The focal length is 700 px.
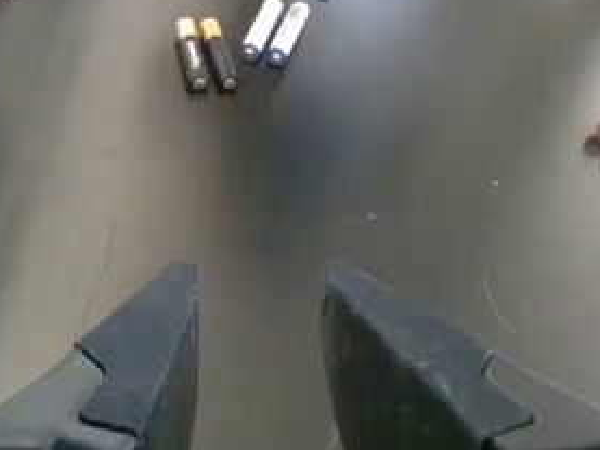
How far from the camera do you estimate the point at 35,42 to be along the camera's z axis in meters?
0.324

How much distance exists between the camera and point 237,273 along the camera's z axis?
276 millimetres

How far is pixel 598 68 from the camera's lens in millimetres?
399

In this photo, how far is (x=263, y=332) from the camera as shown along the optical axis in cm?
26.4

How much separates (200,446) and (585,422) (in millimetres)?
190

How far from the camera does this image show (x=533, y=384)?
72 millimetres

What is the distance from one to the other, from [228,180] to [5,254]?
98 millimetres

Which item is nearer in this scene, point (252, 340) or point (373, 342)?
point (373, 342)

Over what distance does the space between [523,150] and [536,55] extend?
7.6 centimetres

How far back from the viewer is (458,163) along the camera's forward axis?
0.335 m

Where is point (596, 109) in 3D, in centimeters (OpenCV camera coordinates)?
(14.8, -6.0, 37.8)

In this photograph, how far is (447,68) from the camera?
1.225ft

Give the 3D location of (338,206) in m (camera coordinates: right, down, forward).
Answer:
(0.015, -0.008, 0.306)

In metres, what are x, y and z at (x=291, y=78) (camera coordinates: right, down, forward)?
(-0.005, -0.072, 0.346)

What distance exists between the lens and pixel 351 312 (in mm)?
88

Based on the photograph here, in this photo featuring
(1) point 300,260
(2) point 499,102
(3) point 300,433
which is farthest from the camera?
(2) point 499,102

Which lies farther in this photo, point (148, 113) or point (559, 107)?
point (559, 107)

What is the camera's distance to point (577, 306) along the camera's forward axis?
11.94 inches

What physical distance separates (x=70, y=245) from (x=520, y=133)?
0.727 feet

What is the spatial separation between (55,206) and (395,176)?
14.9 centimetres

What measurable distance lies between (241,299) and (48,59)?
15.3 cm

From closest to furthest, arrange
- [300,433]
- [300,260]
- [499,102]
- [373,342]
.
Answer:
[373,342]
[300,433]
[300,260]
[499,102]

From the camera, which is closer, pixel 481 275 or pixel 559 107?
pixel 481 275
